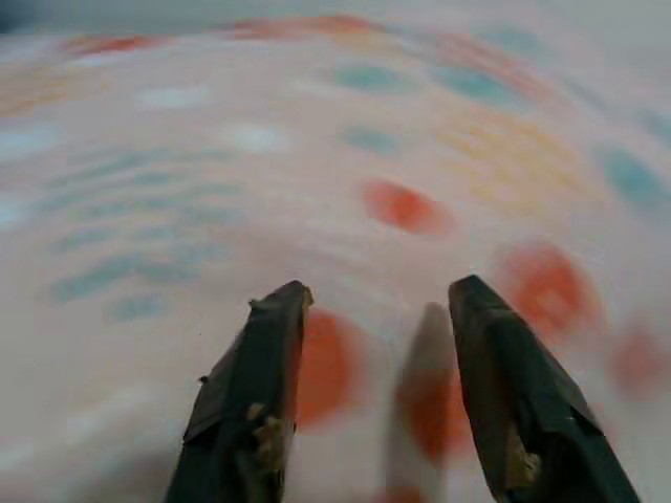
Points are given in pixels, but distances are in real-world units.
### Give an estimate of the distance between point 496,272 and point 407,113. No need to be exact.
7 centimeters.

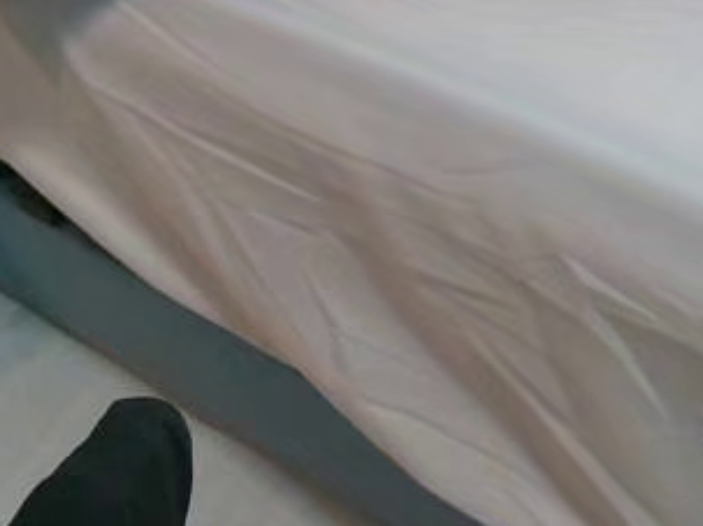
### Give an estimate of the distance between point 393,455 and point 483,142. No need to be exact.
18 centimeters.

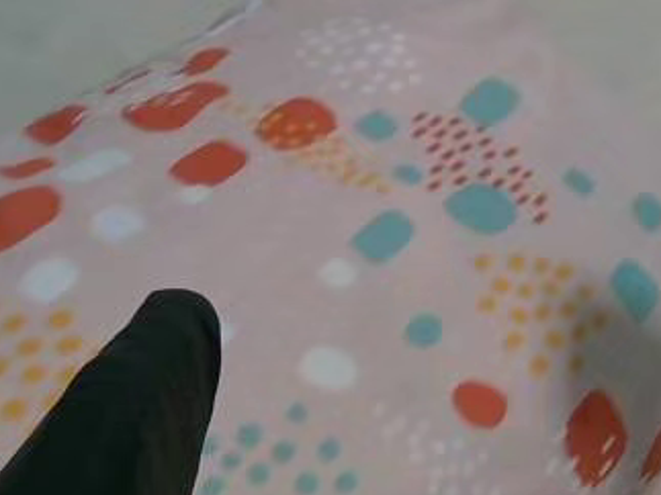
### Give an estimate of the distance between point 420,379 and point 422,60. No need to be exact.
17 centimeters.

